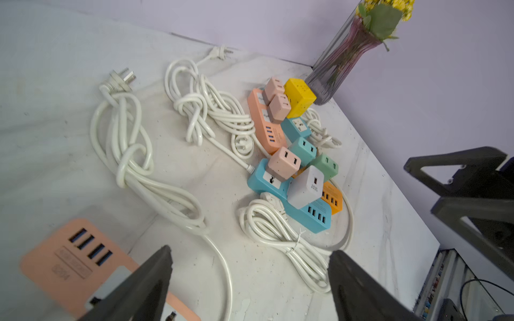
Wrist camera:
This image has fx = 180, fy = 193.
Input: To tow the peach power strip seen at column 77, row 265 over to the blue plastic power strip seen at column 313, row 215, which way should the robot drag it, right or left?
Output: right
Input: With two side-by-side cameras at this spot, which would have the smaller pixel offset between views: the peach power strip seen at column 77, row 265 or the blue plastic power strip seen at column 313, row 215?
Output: the blue plastic power strip
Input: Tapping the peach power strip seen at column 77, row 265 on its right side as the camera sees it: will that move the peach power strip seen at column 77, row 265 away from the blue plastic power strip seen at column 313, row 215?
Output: yes
